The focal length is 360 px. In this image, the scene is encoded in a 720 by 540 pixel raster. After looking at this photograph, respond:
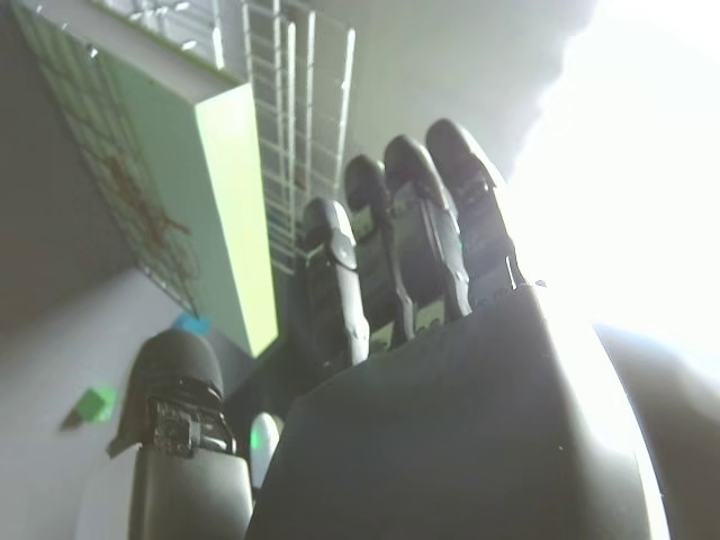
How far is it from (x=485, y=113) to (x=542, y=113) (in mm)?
54

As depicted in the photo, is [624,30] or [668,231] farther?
[668,231]

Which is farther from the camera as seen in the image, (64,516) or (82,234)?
(64,516)

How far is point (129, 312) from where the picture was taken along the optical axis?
0.390 metres

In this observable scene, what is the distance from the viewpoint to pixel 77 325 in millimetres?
342

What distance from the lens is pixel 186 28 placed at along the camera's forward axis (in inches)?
10.90

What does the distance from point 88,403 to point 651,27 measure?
656mm

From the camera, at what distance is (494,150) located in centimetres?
39.0

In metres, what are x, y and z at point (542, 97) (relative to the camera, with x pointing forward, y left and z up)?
(0.341, -0.152, 0.171)

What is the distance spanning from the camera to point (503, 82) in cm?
34.5

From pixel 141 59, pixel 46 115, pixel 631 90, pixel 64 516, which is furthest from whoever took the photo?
pixel 64 516

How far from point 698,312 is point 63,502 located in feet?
2.777

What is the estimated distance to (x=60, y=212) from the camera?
0.897ft

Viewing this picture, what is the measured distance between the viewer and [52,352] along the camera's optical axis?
1.091 ft

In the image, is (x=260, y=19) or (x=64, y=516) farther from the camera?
(x=64, y=516)

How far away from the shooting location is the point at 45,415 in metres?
0.364

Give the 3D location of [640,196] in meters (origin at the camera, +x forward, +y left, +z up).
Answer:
(0.378, -0.271, 0.087)

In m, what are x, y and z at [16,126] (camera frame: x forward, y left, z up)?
(0.222, 0.229, 0.097)

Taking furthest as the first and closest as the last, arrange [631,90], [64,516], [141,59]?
[64,516], [631,90], [141,59]

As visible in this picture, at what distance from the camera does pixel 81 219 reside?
29.2 cm

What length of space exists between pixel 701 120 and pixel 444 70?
0.235 metres

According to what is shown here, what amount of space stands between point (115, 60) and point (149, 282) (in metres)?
0.299

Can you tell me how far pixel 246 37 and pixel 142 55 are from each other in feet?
0.714
